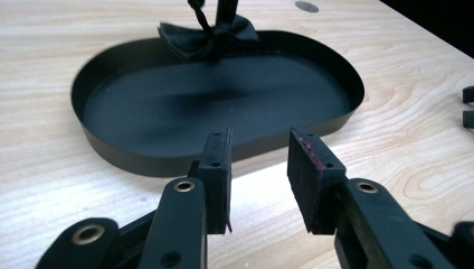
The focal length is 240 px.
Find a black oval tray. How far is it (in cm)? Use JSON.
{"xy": [153, 100], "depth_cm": 23.9}
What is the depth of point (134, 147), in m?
0.202
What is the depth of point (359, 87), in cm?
27.9
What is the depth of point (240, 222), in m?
0.181
